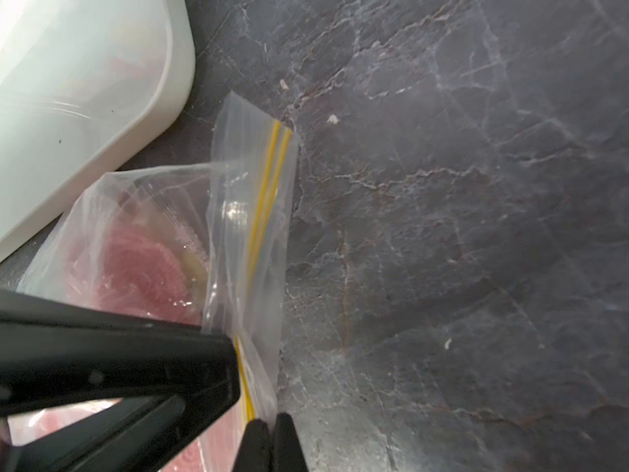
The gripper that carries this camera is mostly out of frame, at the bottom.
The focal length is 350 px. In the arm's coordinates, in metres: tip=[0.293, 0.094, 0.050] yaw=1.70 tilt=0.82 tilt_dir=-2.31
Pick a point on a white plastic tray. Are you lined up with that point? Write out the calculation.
White plastic tray: at (61, 86)
Going straight down, the gripper lands at: (331, 406)
Error right in the image ≈ -0.213 m
Error up in the image ≈ 0.185 m
Image right, in the arm's axes = (cos(yaw), sin(yaw)) = (cos(1.70), sin(1.70)) = (-0.129, 0.992)
Image up, in the arm's axes = (-sin(yaw), cos(yaw)) = (-0.992, -0.129)
Move = error right × image right + error up × image up = -0.213 × (-0.129, 0.992) + 0.185 × (-0.992, -0.129) = (-0.156, -0.235) m
Target = tip + move = (0.293, 0.094) + (-0.156, -0.235) = (0.137, -0.141) m
Distance to move = √((-0.156)² + (-0.235)²) = 0.282 m
Lined up (within 0.02 m)? 0.282 ≥ 0.02, so no
